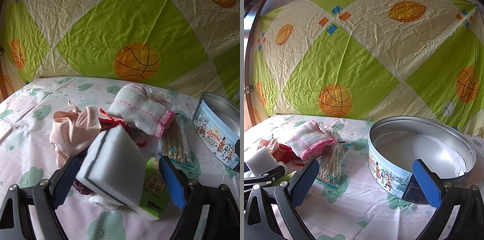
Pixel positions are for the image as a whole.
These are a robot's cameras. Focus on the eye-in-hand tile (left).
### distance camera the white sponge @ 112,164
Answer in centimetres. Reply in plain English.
Along the camera's viewing axis, the white sponge @ 112,164 is 7.8 cm out.

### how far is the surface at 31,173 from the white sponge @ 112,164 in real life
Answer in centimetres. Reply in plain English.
The real-world distance between the white sponge @ 112,164 and the surface at 31,173 is approximately 14.4 cm.

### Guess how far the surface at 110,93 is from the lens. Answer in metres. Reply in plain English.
Seen from the camera, the surface at 110,93 lies at a depth of 0.349 m.

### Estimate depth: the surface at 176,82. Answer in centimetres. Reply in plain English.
Seen from the camera, the surface at 176,82 lies at a depth of 39.4 cm.

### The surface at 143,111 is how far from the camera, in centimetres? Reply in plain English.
From the viewpoint of this photo, the surface at 143,111 is 18.5 cm away.

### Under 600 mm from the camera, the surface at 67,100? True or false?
True.

